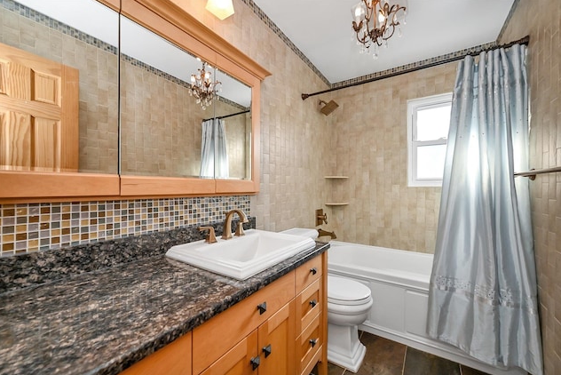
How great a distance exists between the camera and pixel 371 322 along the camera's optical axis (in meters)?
2.09

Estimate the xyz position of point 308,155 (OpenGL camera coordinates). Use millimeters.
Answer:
(301, 341, -2584)

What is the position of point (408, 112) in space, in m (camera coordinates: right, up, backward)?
(1.44, 0.84, -2.70)

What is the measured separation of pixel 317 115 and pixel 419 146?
118cm

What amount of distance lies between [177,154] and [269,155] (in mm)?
835

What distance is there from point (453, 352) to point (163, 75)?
264cm

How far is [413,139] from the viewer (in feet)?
8.83

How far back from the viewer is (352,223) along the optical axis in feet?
9.80

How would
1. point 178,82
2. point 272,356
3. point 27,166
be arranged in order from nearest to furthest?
1. point 27,166
2. point 272,356
3. point 178,82

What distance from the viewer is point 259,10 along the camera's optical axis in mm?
1848

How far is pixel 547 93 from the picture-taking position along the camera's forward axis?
1.36m

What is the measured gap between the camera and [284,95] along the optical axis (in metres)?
2.16

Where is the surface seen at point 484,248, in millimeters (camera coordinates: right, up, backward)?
(1431, -427, -1688)

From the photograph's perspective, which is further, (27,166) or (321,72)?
(321,72)

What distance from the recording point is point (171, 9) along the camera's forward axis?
114 centimetres

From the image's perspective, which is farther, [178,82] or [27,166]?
[178,82]

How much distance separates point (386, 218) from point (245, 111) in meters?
2.04

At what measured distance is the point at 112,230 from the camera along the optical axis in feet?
3.29

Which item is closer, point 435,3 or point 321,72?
point 435,3

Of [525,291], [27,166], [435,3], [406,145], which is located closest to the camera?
[27,166]

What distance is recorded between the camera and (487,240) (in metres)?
1.66

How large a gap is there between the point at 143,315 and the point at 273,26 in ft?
7.22

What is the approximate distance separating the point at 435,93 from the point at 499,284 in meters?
1.89
